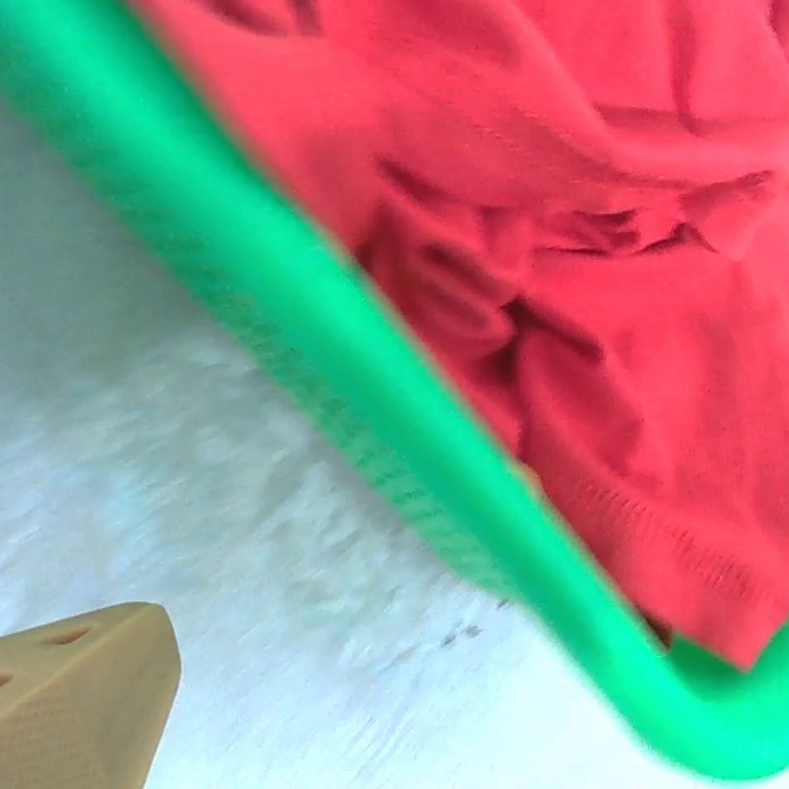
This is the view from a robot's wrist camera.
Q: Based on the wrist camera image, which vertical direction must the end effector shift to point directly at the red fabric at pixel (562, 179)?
up
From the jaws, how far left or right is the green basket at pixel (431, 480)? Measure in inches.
0.3 in to the left
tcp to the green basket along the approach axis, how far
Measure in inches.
0.6 in
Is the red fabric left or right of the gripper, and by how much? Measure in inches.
0.6 in to the right
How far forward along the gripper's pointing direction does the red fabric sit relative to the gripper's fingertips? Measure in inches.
2.4 in
